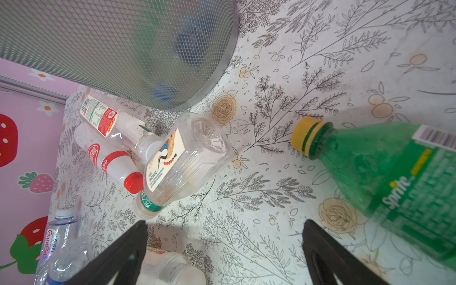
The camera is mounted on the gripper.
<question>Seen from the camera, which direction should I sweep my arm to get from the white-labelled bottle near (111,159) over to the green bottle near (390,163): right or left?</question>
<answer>Right</answer>
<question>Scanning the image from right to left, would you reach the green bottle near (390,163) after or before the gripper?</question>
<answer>Before</answer>
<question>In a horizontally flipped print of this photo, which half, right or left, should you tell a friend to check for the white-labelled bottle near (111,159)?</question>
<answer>Right</answer>
